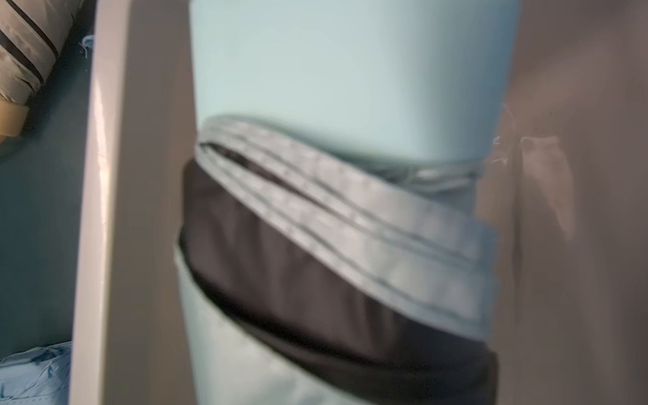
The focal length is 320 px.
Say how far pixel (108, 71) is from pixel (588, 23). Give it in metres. Roughly 0.187 metres
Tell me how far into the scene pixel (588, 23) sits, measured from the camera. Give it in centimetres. Roughly 13.9 centimetres
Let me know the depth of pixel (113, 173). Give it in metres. Roughly 0.105 metres
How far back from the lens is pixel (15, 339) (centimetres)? Roughly 24.2 centimetres
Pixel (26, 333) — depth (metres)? Roughly 0.242 metres
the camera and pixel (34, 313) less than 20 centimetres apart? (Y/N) N
